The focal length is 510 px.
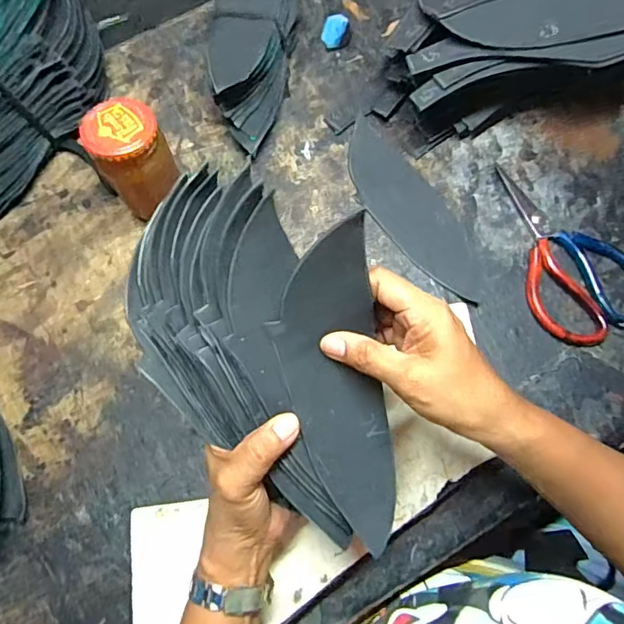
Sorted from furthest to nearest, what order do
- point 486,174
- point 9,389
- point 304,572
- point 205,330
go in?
point 486,174
point 9,389
point 304,572
point 205,330

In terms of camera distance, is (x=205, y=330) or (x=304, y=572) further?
(x=304, y=572)

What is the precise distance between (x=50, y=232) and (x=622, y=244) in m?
0.561

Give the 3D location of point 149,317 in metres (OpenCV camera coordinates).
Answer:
(-0.100, 0.003, 0.311)

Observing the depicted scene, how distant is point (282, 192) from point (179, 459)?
270mm

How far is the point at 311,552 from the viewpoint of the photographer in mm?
387

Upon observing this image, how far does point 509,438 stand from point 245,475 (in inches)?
6.25

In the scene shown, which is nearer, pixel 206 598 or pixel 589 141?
pixel 206 598

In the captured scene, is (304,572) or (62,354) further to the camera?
(62,354)

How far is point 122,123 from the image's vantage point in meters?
0.407

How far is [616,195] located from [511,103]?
0.141 metres

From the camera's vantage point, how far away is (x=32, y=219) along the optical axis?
0.512 m

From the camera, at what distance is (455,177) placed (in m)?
0.511

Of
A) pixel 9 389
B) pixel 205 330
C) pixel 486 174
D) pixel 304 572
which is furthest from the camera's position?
pixel 486 174

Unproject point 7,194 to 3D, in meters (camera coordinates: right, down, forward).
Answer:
(-0.304, -0.118, 0.507)

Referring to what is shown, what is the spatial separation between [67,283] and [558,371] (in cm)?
46.1

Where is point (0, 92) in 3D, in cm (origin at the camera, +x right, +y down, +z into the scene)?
(-27.7, -19.6, 45.1)

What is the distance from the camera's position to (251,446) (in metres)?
0.301

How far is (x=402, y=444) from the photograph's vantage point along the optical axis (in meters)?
0.413

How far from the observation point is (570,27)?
43.2 cm

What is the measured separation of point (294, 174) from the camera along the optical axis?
0.520 m

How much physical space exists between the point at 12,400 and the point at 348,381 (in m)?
0.321

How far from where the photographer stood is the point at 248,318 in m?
0.300
